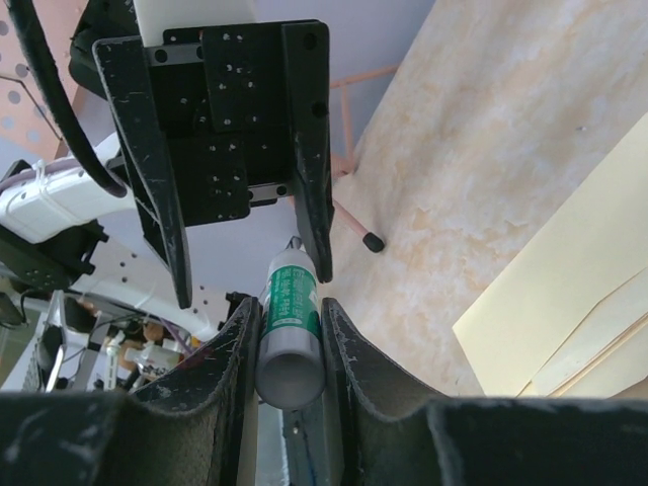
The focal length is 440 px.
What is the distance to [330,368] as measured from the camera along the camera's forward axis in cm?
8.7

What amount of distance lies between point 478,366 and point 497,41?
0.370m

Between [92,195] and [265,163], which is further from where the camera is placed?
[92,195]

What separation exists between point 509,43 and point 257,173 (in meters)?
0.381

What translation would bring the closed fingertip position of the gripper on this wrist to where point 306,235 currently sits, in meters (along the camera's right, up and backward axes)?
(0.002, 0.025, -0.058)

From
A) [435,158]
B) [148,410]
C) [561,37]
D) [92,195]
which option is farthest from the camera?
[435,158]

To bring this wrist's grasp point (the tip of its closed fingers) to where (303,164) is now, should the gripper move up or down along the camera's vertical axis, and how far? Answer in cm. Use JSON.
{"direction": "up", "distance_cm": 5.7}

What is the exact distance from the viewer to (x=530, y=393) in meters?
0.310

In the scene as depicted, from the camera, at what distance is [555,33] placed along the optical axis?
42.3 cm

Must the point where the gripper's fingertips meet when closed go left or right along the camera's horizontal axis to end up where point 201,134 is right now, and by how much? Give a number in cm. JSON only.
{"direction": "left", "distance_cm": 5.3}

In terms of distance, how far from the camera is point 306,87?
0.206 metres

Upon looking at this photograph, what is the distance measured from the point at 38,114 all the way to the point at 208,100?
605mm

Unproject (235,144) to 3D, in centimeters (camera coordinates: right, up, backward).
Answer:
(-4.7, 5.2, -23.0)

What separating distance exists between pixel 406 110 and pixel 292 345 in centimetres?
60.8

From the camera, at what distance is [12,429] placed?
0.101ft

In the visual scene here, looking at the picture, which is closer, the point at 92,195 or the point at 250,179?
the point at 250,179

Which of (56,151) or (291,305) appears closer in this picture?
(291,305)

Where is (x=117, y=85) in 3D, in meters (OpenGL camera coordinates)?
(-0.090, 0.069, -0.188)

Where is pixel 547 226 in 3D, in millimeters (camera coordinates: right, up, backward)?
(175, 13, -349)

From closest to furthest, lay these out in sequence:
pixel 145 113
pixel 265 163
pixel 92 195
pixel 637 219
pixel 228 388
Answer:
1. pixel 228 388
2. pixel 145 113
3. pixel 265 163
4. pixel 637 219
5. pixel 92 195

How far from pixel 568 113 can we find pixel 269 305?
0.346 metres

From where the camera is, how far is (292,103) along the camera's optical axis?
0.676 feet

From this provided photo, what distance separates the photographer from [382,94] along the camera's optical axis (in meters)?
0.798

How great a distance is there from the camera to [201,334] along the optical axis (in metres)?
0.600

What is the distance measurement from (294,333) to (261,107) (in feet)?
0.466

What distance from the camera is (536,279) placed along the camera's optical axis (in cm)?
34.1

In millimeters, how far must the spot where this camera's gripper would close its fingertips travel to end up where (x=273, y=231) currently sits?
797
